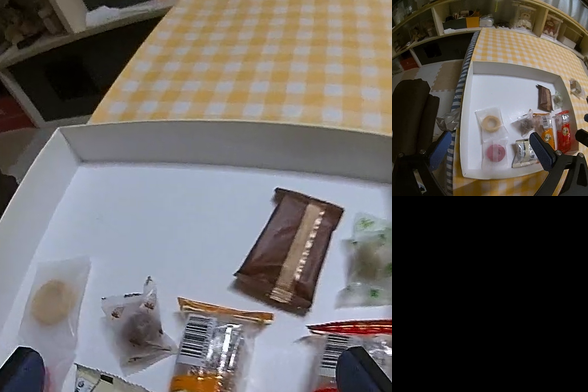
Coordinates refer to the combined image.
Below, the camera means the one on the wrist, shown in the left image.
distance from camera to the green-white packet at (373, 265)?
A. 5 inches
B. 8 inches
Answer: B
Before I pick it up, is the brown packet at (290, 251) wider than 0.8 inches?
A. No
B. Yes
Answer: B
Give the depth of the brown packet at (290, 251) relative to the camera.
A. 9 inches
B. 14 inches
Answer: A
